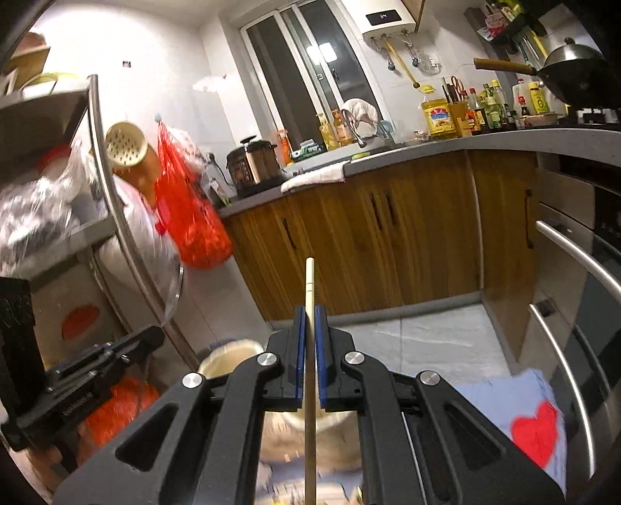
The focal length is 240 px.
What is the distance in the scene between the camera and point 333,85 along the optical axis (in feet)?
4.397

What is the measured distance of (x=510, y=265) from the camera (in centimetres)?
55.5

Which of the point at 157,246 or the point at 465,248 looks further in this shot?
the point at 465,248

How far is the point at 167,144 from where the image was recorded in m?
0.846

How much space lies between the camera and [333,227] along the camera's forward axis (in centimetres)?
101.3

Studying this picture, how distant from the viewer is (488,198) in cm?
63.7

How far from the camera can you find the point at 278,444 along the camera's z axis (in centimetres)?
19.5

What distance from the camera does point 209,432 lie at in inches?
2.19

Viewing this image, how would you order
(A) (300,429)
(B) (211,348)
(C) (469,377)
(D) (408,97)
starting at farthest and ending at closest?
(D) (408,97) > (B) (211,348) > (C) (469,377) > (A) (300,429)

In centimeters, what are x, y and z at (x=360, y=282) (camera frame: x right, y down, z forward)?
(24.5, 13.0, 108.8)

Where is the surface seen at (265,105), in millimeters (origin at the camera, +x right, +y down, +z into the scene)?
(-311, -1096, 1489)

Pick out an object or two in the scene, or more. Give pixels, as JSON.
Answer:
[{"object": "red heart", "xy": [538, 431]}, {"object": "pale wooden chopstick", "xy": [309, 284]}]

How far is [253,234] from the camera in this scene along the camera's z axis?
114.3 centimetres

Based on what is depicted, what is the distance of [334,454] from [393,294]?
0.970 metres

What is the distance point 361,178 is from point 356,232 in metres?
0.227

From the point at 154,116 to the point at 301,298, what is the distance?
1.200 meters

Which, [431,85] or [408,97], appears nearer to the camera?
[431,85]

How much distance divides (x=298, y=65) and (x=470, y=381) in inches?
81.05
